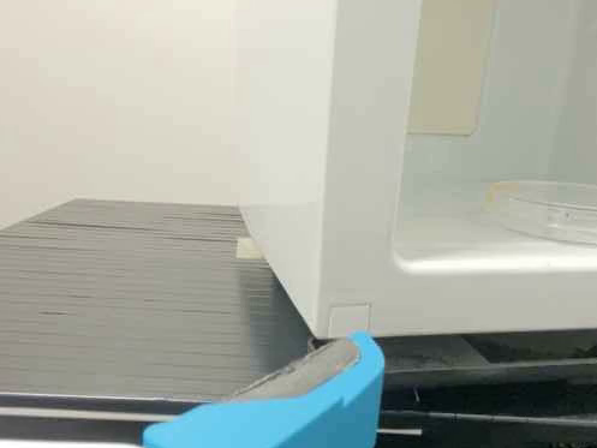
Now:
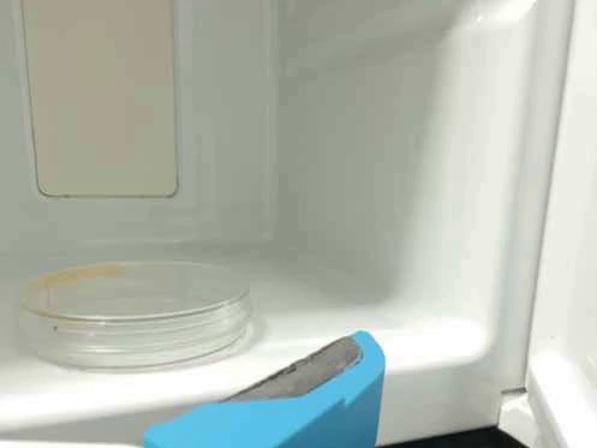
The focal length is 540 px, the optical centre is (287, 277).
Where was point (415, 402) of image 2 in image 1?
out of view
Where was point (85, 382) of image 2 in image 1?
[575, 248]
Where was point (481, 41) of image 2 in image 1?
out of view
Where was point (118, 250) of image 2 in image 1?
[426, 177]
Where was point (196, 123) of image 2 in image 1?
[499, 71]
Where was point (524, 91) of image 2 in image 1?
out of view
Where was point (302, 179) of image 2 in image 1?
[595, 121]
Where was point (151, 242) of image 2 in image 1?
[447, 172]
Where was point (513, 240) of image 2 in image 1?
out of view
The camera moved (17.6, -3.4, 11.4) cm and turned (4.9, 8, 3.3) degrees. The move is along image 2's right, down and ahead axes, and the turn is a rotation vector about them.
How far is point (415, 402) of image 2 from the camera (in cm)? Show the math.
Match in image 1: out of view, so can't triangulate
Depth by eye ≈ 21.4 cm
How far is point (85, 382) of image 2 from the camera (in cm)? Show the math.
Match in image 1: (575, 248)
Lens distortion: small
Corrected for the turn = (575, 248) rotated by (-4.9, -8, -3.3) degrees = (483, 281)
Disparity in x = 483 − 85 = 398 px
Pixels from centre = 483 − 287 = 196 px
Depth = (focal length × move right − pixels from centre × move ahead) ÷ disparity = (540 × 17.6 − 196 × 11.4) ÷ 398 = (9504 − 2234.4) ÷ 398 = 7269.6 ÷ 398 = 18.3 cm
